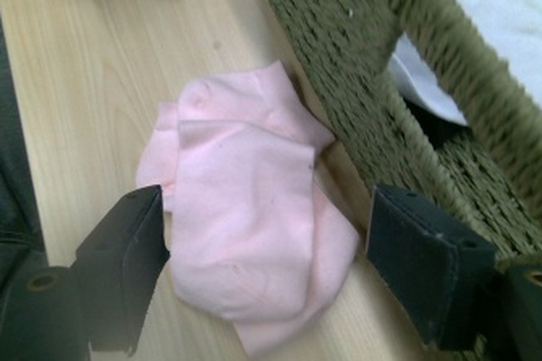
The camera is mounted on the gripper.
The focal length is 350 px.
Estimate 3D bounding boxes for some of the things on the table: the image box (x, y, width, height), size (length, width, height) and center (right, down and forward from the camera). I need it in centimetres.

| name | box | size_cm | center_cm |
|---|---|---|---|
| pink cloth | [138, 62, 220, 294] | [15.9, 11.1, 3.0] | [-1.4, 0.6, 19.8] |

